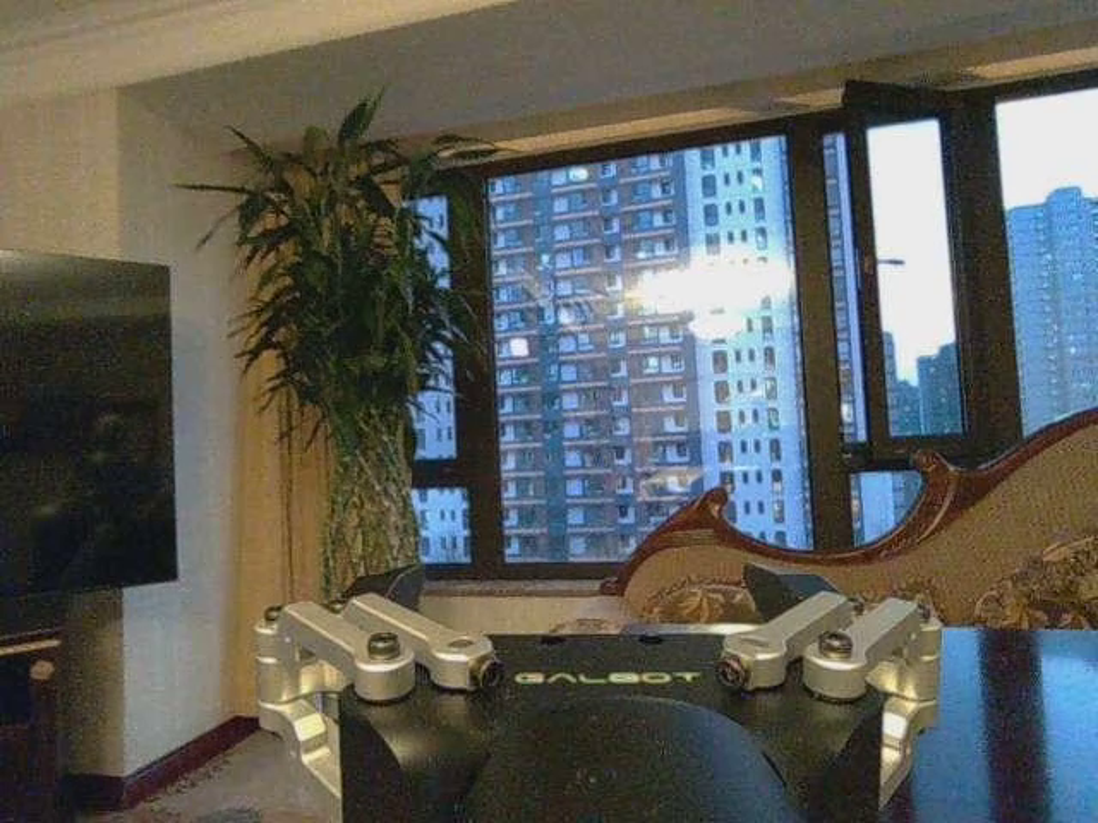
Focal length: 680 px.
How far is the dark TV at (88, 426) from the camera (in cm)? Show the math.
Real span ≈ 77.5 cm
Opposite edges: (88, 259), (88, 588)
Span in the image = 588 − 259 = 329 px
Distance = focal length × real span ÷ span in the image = 680 × 77.5 ÷ 329 = 160.2 cm
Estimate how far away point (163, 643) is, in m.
1.902
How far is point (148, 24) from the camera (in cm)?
162.0
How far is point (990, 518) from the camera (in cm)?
158.2
